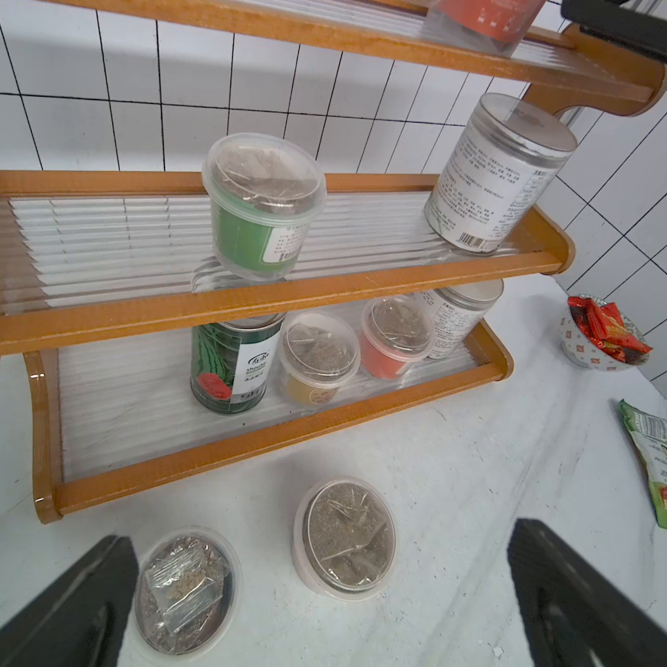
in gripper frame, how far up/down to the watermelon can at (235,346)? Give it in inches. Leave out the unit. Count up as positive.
-1.7
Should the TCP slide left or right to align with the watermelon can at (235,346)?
left
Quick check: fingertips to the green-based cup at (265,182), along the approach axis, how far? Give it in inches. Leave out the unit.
7.0
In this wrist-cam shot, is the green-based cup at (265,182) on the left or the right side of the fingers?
left
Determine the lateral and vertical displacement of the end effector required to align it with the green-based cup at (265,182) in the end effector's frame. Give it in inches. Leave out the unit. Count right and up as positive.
(-0.7, 2.5)
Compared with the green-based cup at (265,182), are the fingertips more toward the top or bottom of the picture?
bottom
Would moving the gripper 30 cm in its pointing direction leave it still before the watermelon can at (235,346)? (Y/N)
N
